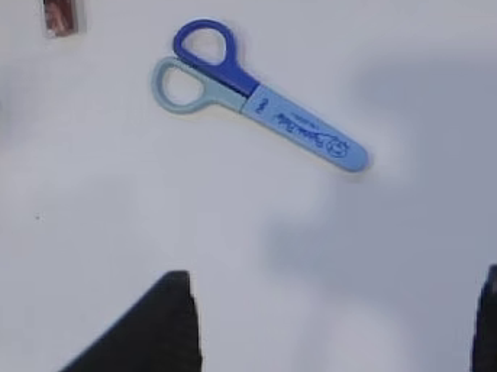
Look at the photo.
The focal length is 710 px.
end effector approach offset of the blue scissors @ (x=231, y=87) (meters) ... 0.245
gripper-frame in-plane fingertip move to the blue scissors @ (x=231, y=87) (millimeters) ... 47 to the left; 54 down
